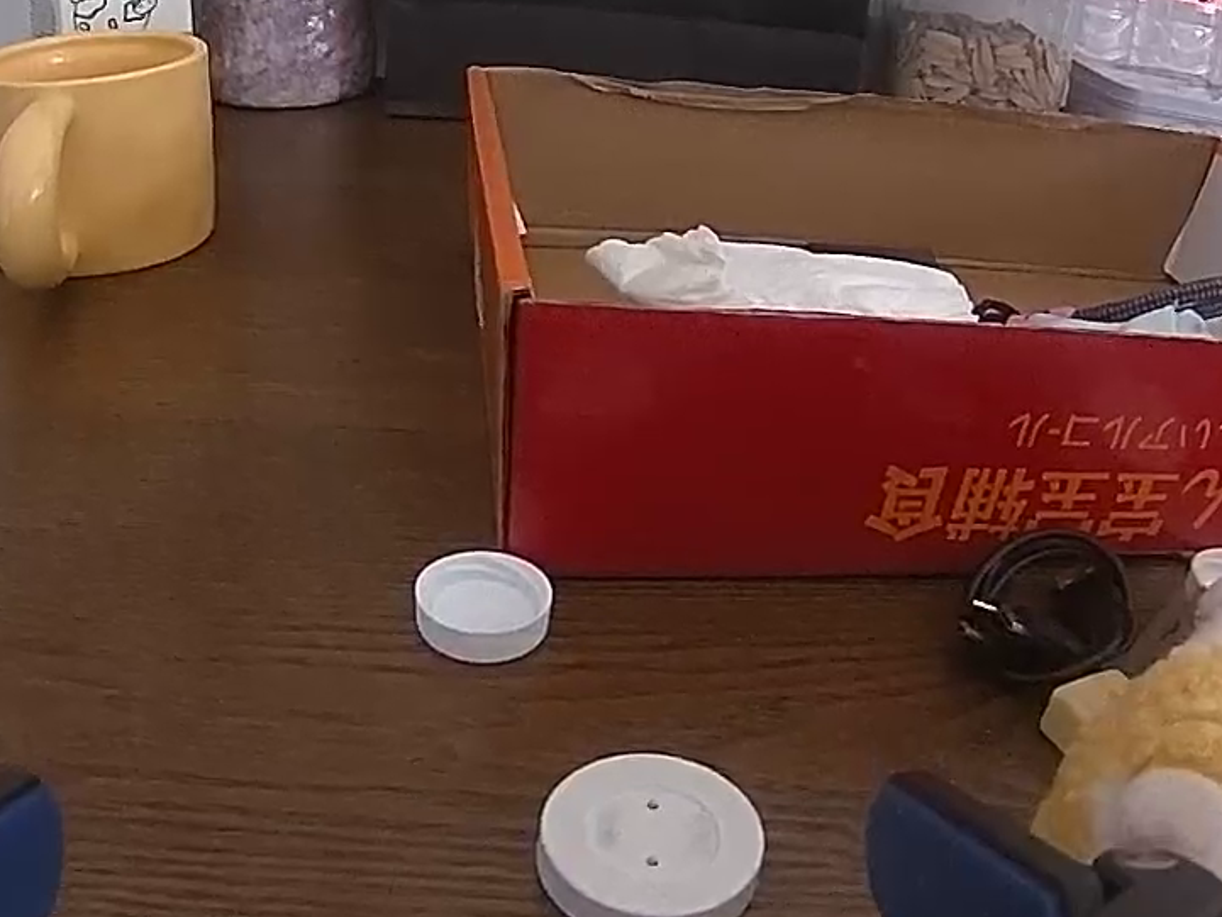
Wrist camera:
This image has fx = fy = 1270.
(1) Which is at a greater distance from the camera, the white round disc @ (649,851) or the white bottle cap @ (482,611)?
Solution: white bottle cap
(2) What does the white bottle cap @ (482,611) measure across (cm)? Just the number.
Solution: 2.9
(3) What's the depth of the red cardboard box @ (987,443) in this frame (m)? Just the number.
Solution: 0.276
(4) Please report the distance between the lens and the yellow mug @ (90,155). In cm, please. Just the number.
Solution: 42.6
